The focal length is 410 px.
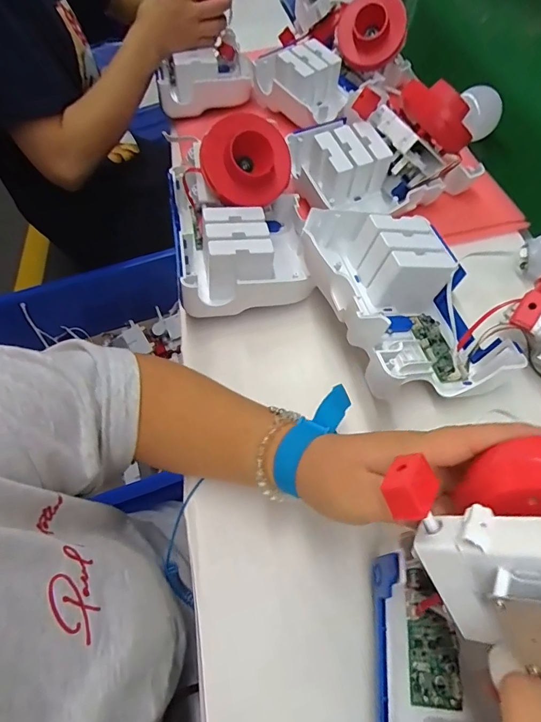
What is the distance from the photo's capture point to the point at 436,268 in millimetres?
346

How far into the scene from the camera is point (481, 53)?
137.7 centimetres

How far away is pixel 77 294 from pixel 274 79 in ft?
1.551

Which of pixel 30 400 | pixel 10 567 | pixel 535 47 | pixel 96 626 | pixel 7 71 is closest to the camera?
pixel 10 567

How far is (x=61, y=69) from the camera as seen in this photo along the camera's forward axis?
1.842ft

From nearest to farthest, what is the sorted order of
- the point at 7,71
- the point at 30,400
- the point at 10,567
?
1. the point at 10,567
2. the point at 30,400
3. the point at 7,71

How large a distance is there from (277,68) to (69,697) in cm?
66.9

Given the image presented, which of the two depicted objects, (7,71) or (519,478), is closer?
(519,478)

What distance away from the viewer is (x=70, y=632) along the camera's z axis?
0.720ft

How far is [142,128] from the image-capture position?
1.009 meters

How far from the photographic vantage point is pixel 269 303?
1.324 ft

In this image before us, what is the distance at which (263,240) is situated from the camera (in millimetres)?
383

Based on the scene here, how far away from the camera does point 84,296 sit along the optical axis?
0.747 meters

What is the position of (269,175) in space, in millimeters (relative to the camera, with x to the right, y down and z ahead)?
(-1, -177, 395)

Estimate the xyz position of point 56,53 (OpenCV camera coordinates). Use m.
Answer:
(-0.285, -0.411, 0.554)

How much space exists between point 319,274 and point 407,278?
8.0 cm

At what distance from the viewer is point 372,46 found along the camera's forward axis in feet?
1.791

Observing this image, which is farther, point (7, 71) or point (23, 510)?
point (7, 71)

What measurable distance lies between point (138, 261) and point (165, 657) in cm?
61.6

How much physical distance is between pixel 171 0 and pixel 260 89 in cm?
15.5

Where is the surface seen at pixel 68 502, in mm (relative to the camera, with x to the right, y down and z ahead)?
(-128, 90, 262)

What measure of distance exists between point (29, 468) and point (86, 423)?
4.8 centimetres

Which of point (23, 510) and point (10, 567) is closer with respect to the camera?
point (10, 567)
